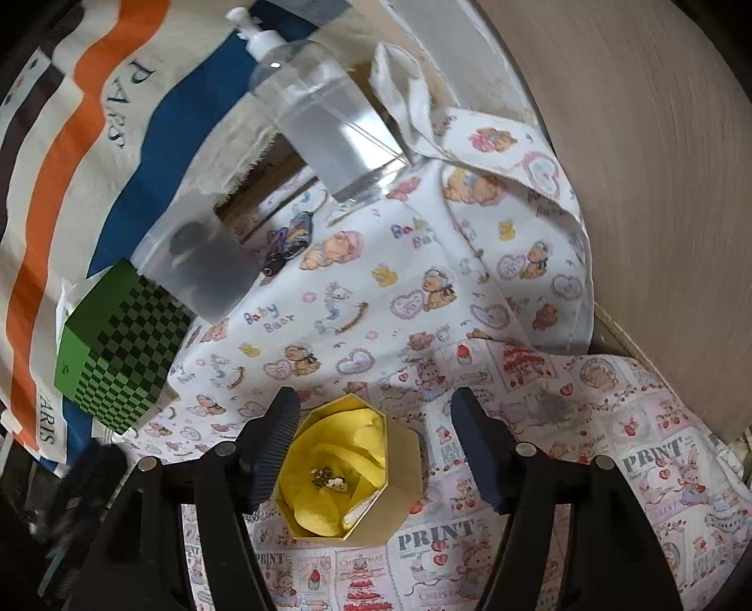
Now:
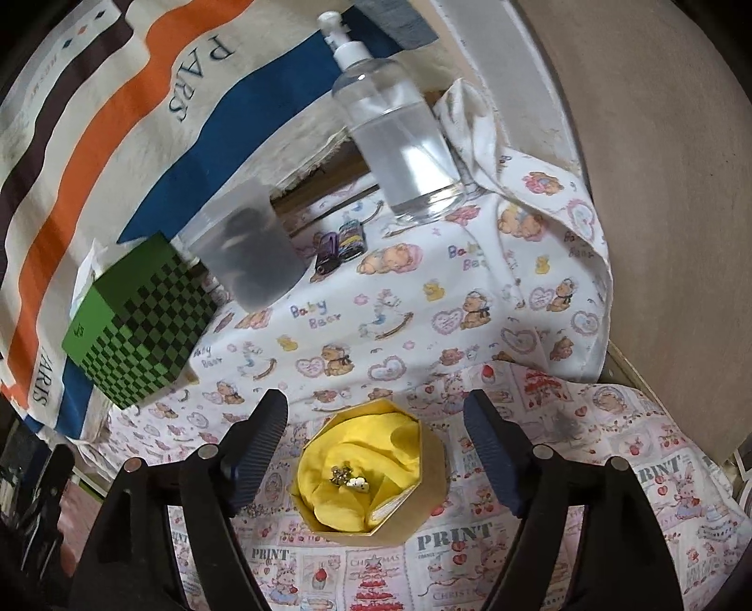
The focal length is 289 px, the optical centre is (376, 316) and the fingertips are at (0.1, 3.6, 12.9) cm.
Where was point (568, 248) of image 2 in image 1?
[535, 207]
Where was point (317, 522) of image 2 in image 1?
[299, 527]
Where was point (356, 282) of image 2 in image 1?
[301, 280]
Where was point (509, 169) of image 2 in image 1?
[453, 130]
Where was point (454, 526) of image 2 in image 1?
[434, 524]
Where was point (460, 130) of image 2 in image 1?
[390, 98]
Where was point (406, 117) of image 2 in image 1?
[333, 98]
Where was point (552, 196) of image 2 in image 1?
[503, 152]
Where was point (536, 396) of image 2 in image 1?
[516, 374]
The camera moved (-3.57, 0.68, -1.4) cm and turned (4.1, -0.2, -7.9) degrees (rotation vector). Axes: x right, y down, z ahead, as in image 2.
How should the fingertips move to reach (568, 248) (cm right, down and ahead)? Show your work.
In image 1: (535, 207)
Lens distortion: too large to triangulate
Depth by eye: about 20.9 cm
Right of the camera: about 17.0 cm
Down from the camera: about -6.0 cm
Offset = (right, down, depth) - fingertips = (17.0, -6.0, 20.9) - (0.1, 3.6, 12.9) = (16.9, -9.6, 8.0) cm
Between the fingers? no
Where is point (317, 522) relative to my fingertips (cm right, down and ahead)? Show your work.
In image 1: (299, 527)
Lens distortion: too large to triangulate
Depth by eye: about 17.3 cm
Right of the camera: about -4.4 cm
Down from the camera: about 15.4 cm
Offset = (right, down, depth) - fingertips = (-4.4, 15.4, 17.3) - (0.1, 3.6, 12.9) = (-4.5, 11.8, 4.4) cm
Between the fingers? no
